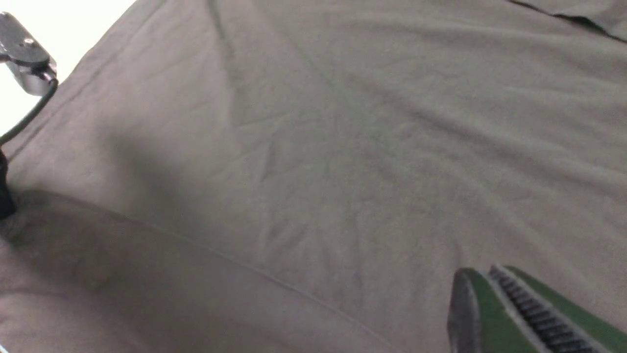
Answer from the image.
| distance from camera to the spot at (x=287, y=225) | 34 cm |
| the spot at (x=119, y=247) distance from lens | 35 cm |
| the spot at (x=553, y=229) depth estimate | 32 cm |
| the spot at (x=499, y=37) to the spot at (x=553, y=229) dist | 17 cm |
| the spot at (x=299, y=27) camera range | 42 cm |
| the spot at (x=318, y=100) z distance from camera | 38 cm |
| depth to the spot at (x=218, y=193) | 36 cm |
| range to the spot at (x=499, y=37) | 39 cm |
